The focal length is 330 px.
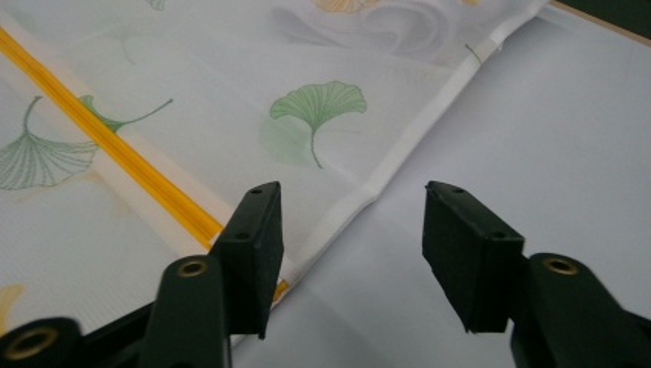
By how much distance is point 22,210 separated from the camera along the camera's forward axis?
0.152 m

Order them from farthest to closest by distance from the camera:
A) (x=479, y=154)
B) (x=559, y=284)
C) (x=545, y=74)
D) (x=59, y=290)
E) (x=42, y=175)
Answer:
(x=545, y=74)
(x=479, y=154)
(x=42, y=175)
(x=59, y=290)
(x=559, y=284)

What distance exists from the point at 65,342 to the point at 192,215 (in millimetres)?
110

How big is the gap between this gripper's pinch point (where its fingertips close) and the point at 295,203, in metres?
0.062

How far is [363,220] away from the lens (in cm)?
17.2

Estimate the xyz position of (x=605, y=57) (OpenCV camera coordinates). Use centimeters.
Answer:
(25.8, -11.6, 30.5)

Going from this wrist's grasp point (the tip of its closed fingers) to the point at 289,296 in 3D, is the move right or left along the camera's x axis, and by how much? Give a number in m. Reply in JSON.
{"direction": "left", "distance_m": 0.024}

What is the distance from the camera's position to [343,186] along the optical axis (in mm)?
178

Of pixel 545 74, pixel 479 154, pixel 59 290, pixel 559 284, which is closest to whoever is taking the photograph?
pixel 559 284

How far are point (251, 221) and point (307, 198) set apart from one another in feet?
0.307

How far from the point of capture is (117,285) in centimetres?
13.9

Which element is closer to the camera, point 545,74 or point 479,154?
point 479,154

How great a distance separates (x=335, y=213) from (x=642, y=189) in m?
0.202

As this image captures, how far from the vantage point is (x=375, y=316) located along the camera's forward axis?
14.5cm

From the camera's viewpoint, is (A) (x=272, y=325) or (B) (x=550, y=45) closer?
(A) (x=272, y=325)

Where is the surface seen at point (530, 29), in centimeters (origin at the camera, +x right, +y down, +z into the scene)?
(19.9, -14.9, 32.0)

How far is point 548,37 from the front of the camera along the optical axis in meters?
0.316

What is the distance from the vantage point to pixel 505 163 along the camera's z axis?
0.211 metres

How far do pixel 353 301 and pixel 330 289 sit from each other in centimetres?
1.1

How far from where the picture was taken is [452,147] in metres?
0.212

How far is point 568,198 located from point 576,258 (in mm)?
41

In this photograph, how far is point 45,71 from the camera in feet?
0.665

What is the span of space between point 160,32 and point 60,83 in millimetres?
74

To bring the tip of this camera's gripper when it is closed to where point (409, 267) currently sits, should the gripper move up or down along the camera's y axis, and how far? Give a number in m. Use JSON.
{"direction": "down", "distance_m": 0.034}

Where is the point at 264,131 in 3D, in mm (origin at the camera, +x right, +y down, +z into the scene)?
(-35, -31, 194)

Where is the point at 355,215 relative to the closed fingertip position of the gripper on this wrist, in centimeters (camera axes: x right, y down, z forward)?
(0.7, 1.0, 5.8)
